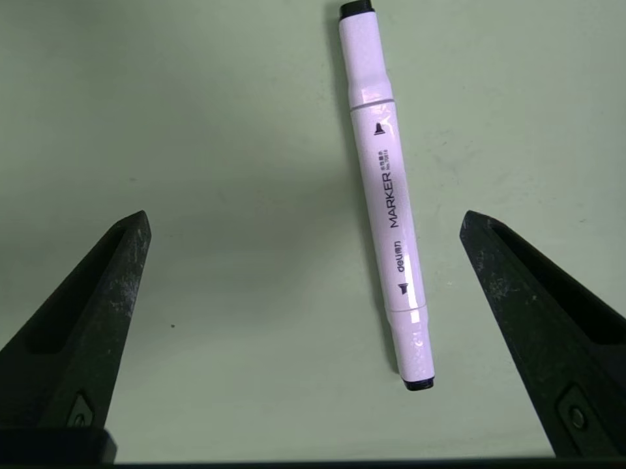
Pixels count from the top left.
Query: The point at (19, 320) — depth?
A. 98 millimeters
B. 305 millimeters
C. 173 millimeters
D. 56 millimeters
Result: C
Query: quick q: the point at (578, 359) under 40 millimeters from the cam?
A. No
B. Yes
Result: A
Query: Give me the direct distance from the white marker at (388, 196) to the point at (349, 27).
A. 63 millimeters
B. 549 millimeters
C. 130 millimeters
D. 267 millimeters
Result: A
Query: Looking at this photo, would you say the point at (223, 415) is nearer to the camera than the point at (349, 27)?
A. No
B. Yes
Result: A
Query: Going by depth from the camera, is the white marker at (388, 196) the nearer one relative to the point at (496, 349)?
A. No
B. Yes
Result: B
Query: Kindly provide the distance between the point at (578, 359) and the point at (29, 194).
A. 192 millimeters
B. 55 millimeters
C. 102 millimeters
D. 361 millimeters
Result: A
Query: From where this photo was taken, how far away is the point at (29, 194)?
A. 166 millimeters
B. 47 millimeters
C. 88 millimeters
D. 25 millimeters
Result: A
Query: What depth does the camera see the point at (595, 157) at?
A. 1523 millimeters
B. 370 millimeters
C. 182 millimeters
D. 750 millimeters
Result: C
